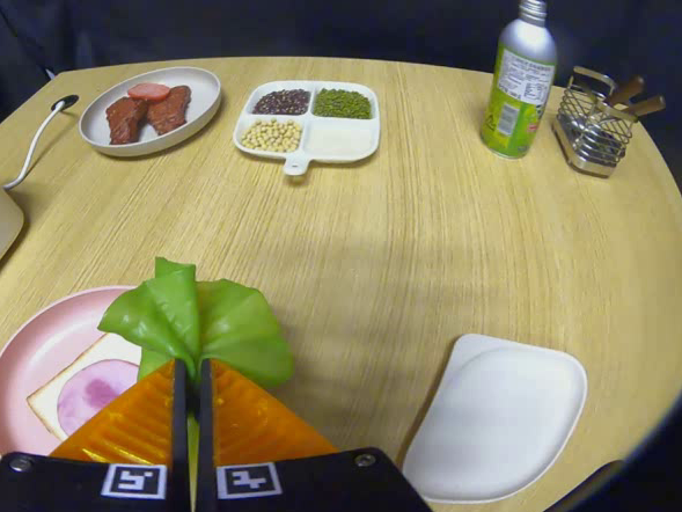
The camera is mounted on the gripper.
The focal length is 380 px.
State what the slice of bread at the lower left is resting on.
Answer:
The slice of bread is on a pink plate.
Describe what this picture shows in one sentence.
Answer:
A gripper holds a green lettuce leaf over a wooden table set with plates of food, a divided dish of beans, a bottle and a small wire basket.
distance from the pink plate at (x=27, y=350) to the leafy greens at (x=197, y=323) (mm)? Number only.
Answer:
199
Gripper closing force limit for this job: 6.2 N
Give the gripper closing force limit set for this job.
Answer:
6.2 N
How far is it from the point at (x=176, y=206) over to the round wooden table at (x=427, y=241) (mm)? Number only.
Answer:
241
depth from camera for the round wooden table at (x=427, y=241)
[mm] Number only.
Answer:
325
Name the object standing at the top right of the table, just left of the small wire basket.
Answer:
A silver and green bottle
